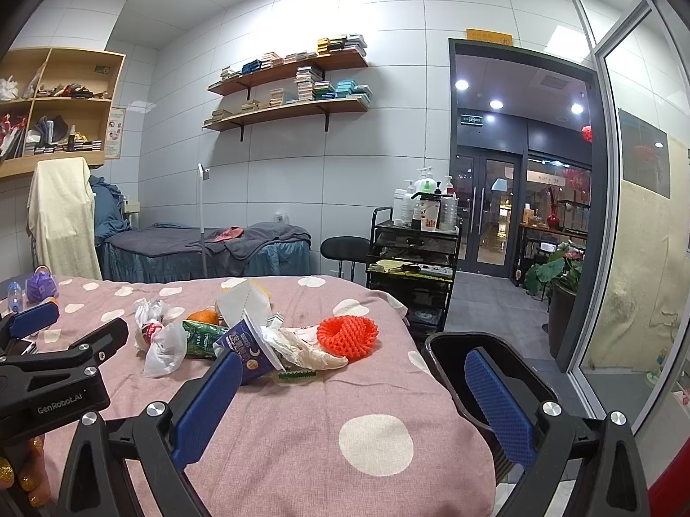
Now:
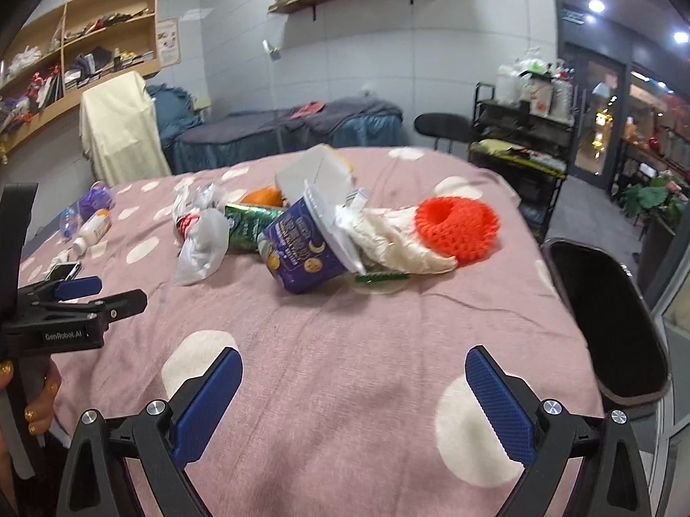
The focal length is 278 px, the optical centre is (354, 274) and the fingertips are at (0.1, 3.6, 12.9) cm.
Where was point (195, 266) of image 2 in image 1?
[163, 363]
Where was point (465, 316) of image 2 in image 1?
[354, 390]
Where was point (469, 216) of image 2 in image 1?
[353, 328]
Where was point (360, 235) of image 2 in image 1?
[280, 346]
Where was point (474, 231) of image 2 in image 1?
[359, 338]
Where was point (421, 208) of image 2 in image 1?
[321, 326]
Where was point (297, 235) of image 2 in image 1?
[241, 345]
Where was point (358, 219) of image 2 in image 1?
[277, 335]
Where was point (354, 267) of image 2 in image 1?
[279, 366]
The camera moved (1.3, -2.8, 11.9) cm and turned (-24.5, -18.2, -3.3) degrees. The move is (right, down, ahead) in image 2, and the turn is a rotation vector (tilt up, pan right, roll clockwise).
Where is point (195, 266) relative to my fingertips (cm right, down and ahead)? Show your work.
Match in image 1: (163, 363)
Lens distortion: too large to triangulate
Estimated depth ≈ 24.4 cm
Right of the camera ≈ -15.8 cm
Down from the camera ≈ -0.8 cm
Offset = (right, down, depth) - fingertips = (-15.8, -0.8, 24.4) - (0.1, 3.6, 12.9) = (-15.9, -4.4, 11.5) cm
Between the fingers? no
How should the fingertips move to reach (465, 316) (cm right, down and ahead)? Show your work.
Match in image 1: (354, 390)
Lens distortion: too large to triangulate
Estimated depth ≈ 19.0 cm
Right of the camera ≈ 8.2 cm
Down from the camera ≈ 3.1 cm
Offset = (right, down, depth) - fingertips = (8.2, 3.1, 19.0) - (0.1, 3.6, 12.9) = (8.1, -0.5, 6.1) cm
Between the fingers? no
